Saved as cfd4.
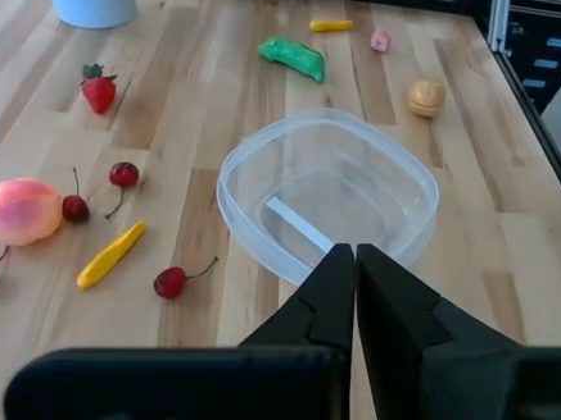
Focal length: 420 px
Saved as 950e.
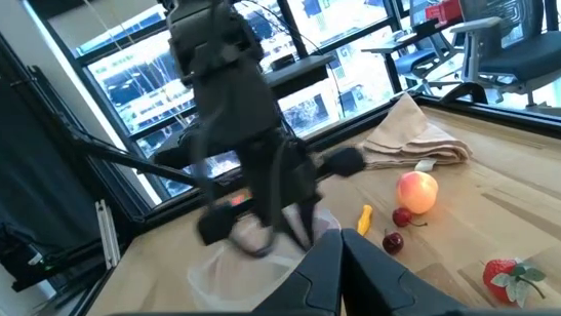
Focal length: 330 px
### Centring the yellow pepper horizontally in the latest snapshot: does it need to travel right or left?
left

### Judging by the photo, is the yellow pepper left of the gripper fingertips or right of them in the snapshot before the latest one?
left

